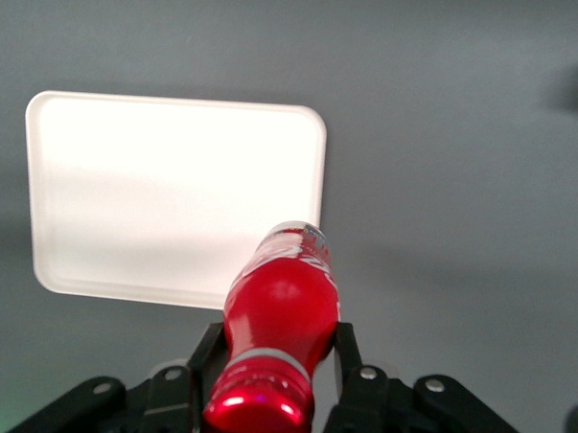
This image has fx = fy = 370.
For this image, determine the depth of the bottle @ 281,314. Reply in plain English.
The bottle @ 281,314 is at a depth of 13.9 cm.
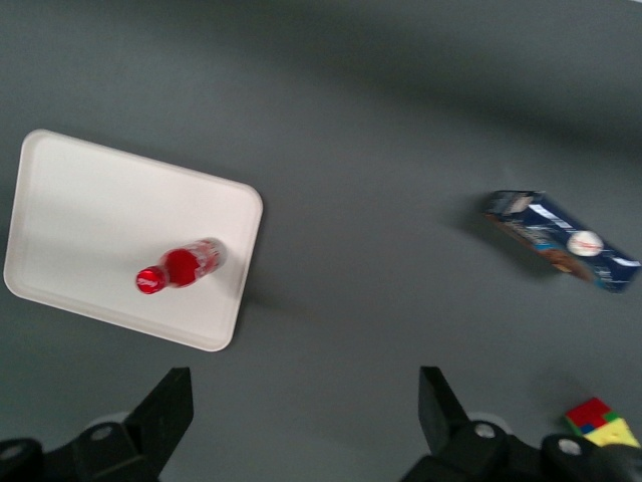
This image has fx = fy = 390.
For this image, determine the depth of the bottle @ 181,267. Reply in plain English.
The bottle @ 181,267 is at a depth of 45.3 cm.
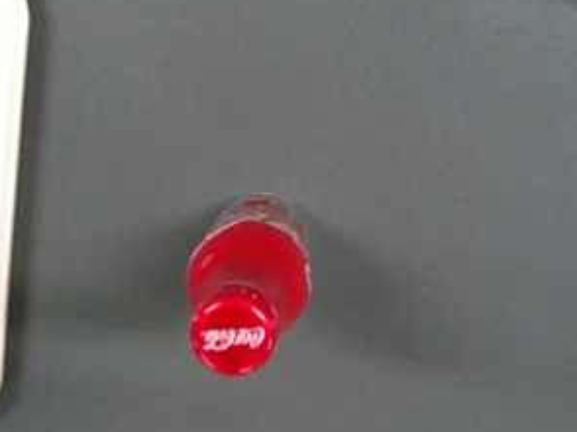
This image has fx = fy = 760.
For this image, determine the depth of the red cap @ 234,336. Reply in plain English.
The red cap @ 234,336 is at a depth of 24.7 cm.
